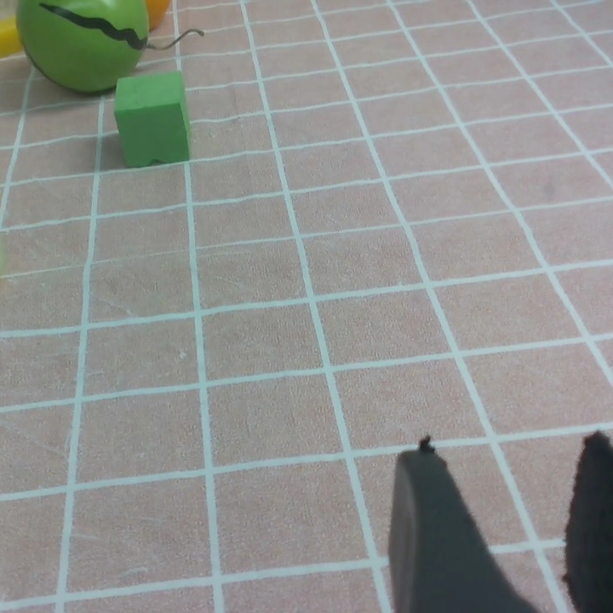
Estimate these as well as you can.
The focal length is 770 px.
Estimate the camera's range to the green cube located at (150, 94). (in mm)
roughly 395 mm

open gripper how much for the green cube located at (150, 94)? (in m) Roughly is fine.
roughly 0.04 m

